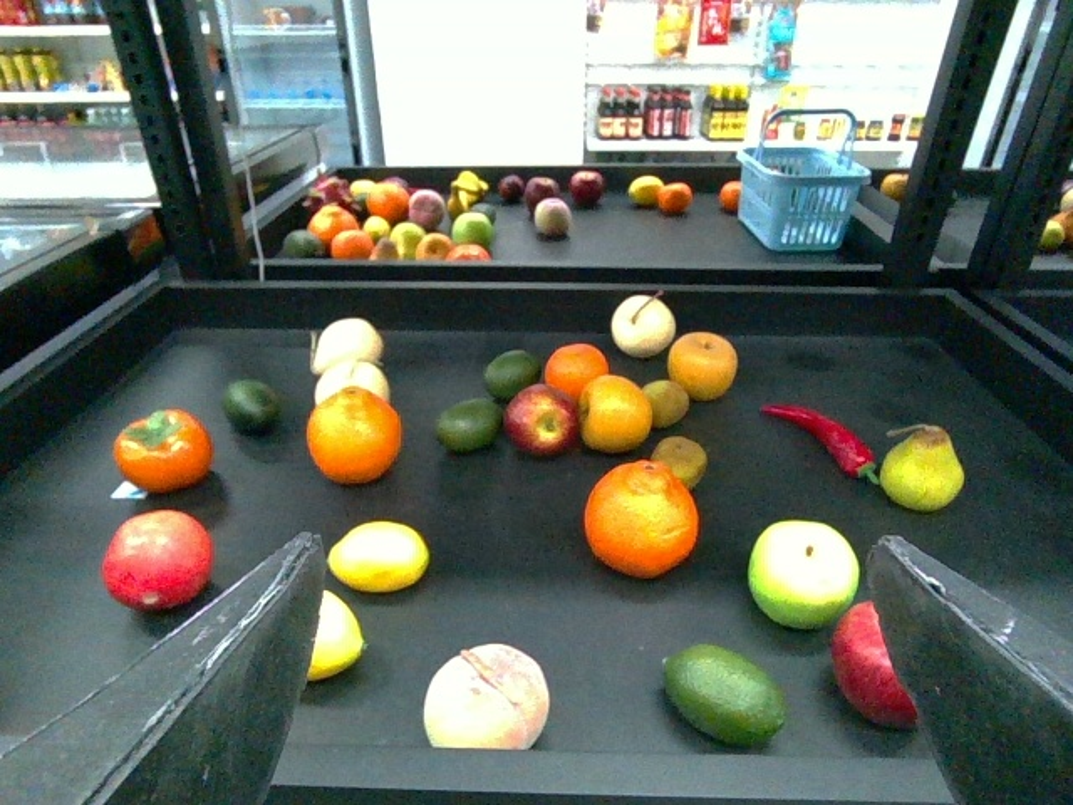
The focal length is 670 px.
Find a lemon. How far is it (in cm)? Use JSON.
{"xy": [381, 557], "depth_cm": 55.5}
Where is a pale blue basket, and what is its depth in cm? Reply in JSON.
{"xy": [798, 192], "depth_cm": 141.2}
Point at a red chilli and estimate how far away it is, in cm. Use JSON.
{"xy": [855, 457], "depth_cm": 70.1}
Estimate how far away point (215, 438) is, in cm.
77.2
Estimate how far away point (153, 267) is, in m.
1.172
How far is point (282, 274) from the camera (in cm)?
117.3
